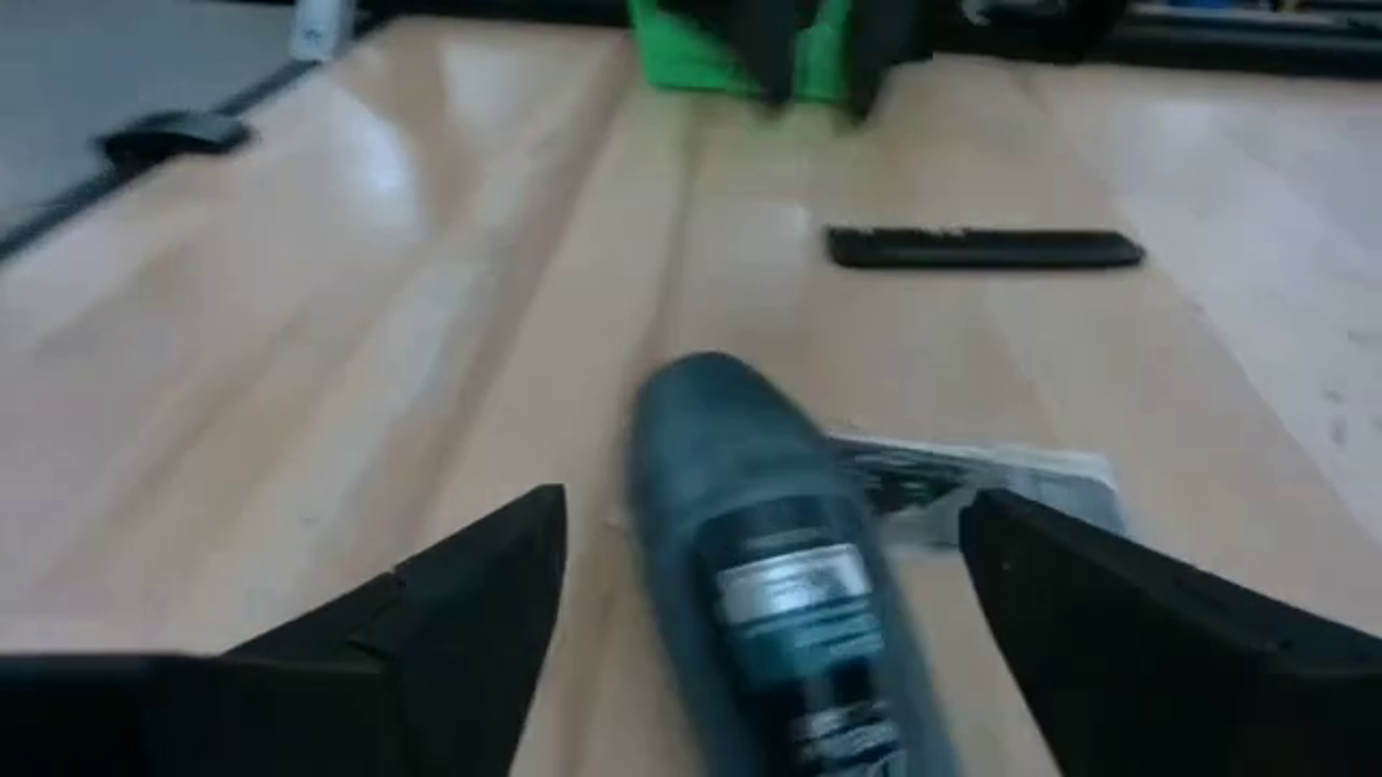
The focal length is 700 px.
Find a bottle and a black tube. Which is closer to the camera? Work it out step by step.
Bottle: at (767, 562), depth ≈ 11.0 cm
Black tube: at (983, 249), depth ≈ 27.0 cm
Comparison: 11.0 < 27.0
Answer: bottle
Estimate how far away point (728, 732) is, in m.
0.105
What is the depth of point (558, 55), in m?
0.438
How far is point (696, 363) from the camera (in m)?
0.151
